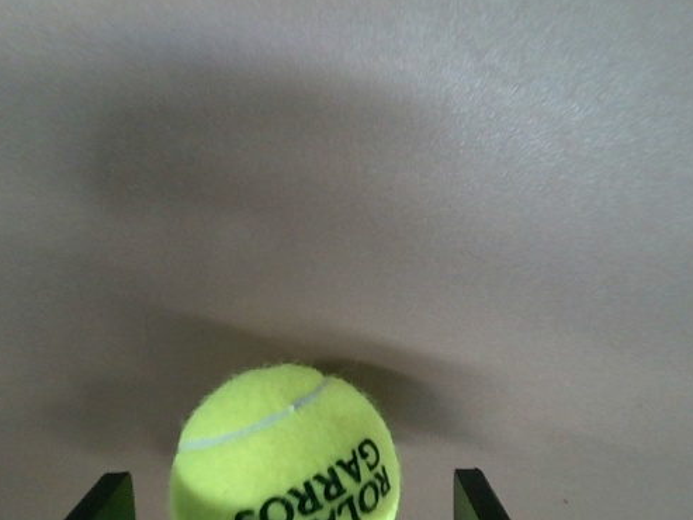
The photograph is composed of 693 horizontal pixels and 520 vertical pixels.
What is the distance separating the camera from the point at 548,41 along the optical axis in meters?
0.156

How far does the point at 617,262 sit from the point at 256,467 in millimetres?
125

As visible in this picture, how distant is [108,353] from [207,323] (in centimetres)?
3.7

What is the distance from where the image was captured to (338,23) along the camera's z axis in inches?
6.14

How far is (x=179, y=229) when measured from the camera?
0.564ft

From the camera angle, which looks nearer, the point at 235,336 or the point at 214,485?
the point at 214,485

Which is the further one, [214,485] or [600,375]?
[600,375]

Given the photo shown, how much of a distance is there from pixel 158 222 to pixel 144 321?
0.114ft

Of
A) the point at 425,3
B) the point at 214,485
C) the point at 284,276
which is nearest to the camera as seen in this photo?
the point at 214,485

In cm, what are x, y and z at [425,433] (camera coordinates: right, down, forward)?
(2.8, 6.1, 19.0)

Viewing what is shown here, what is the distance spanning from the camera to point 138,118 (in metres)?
0.163

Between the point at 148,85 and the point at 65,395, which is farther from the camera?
the point at 65,395

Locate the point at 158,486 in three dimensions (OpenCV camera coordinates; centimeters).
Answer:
(-7.1, 8.6, 19.8)

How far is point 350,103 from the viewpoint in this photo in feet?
0.529

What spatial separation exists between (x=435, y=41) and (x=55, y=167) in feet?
0.396

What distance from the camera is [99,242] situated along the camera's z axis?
174 mm

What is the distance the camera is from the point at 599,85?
0.159m

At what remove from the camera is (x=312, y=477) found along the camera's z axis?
0.133 metres

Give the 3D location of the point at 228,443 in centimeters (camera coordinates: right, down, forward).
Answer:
(-3.0, 4.7, 13.6)

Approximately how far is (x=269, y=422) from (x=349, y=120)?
0.089m

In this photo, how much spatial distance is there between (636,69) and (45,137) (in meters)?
0.175

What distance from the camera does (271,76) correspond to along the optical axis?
0.524 feet

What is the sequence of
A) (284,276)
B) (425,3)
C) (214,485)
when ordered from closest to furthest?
(214,485) → (425,3) → (284,276)
